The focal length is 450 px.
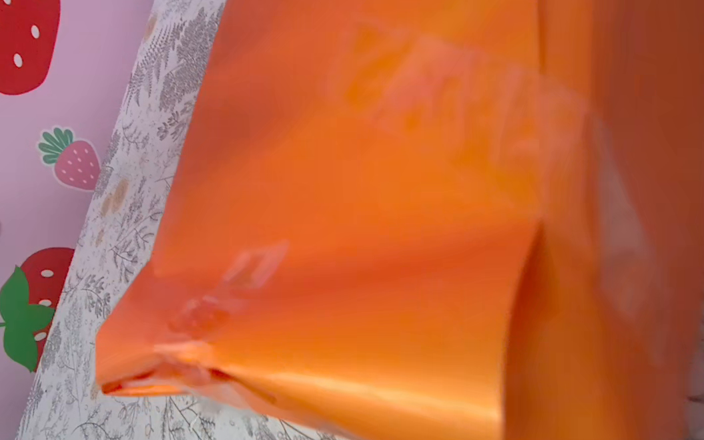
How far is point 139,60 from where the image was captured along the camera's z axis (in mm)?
558

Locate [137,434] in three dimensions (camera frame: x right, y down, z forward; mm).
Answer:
(-150, 140, 287)

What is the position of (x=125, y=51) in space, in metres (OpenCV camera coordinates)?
(-0.345, -0.240, 0.633)

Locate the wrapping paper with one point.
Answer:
[394,256]

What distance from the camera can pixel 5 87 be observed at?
51.6cm

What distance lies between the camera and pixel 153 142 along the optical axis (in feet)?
1.42

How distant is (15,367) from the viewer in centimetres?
52.8

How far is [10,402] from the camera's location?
1.727 ft

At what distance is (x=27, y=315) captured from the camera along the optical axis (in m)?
0.54

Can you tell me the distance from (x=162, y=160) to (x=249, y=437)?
27.5 centimetres

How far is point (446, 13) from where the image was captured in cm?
10.3

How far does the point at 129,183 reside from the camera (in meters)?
0.45

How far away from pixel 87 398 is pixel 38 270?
27.9 centimetres
